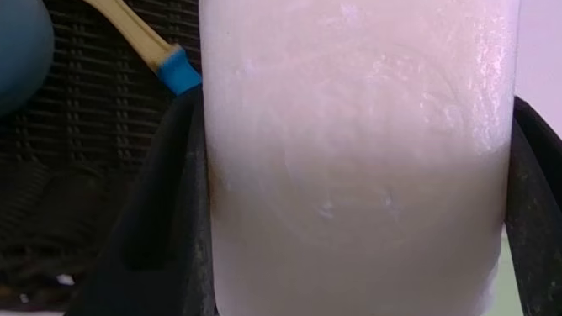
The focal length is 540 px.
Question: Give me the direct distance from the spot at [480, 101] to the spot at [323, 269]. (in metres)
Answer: 0.047 m.

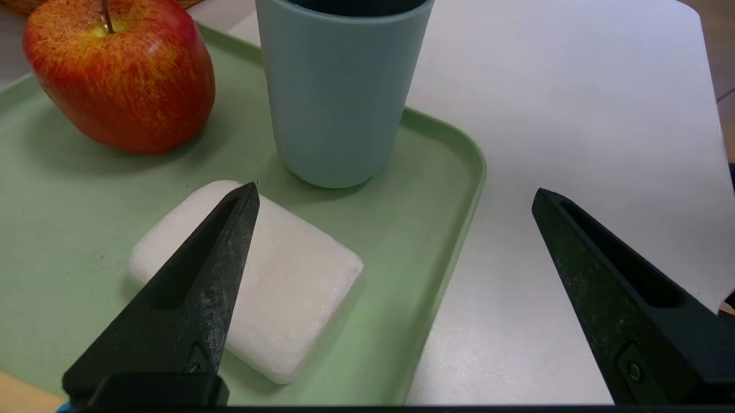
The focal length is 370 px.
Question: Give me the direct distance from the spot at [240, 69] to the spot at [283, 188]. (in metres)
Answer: 0.113 m.

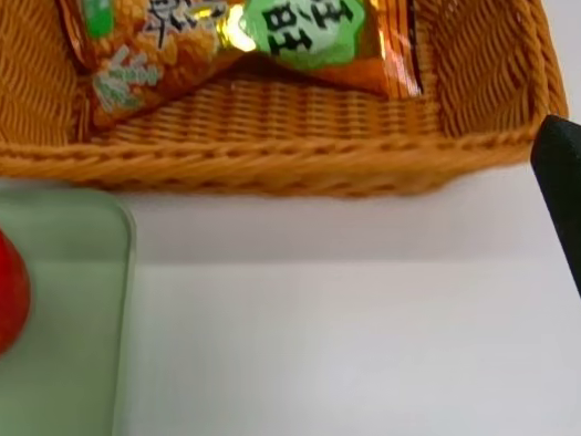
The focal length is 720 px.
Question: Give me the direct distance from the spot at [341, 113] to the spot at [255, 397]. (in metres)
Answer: 0.172 m.

